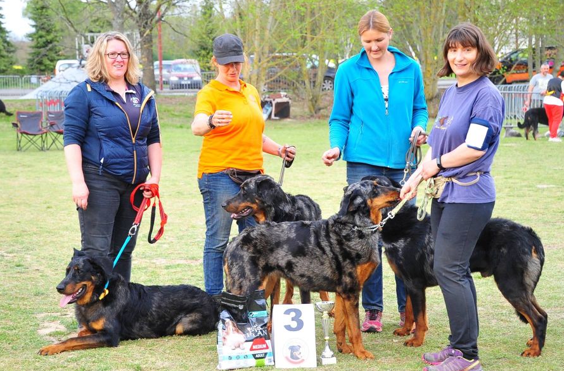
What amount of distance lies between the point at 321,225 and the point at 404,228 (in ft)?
1.86

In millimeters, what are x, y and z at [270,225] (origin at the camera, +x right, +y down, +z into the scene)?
(-72, 259, 4341)

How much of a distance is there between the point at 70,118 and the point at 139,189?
0.68m

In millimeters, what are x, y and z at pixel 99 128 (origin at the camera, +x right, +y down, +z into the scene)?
(-1180, -371, 4350)

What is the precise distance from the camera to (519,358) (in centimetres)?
407

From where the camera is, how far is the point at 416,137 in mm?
4514

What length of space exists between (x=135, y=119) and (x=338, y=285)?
5.64ft

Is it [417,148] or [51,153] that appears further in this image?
[51,153]

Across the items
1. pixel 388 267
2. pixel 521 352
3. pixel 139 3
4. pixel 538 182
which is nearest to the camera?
pixel 521 352

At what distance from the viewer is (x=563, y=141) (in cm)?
1684

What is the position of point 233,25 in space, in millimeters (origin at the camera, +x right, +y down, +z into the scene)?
(-1672, -5539, 23194)

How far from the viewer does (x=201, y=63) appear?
27770 mm

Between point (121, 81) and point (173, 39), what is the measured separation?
2540 cm

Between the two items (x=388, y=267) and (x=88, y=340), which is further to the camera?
(x=388, y=267)

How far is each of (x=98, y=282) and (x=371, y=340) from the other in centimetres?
184

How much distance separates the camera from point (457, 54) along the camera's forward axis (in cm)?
353

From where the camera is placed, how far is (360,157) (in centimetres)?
460

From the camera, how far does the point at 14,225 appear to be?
323 inches

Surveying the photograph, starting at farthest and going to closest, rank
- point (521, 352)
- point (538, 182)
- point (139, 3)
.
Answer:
point (139, 3)
point (538, 182)
point (521, 352)

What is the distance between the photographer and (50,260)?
6604 millimetres

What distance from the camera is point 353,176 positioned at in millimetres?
4675

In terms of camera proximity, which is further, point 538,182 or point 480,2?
point 480,2

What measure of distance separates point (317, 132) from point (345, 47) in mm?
6877
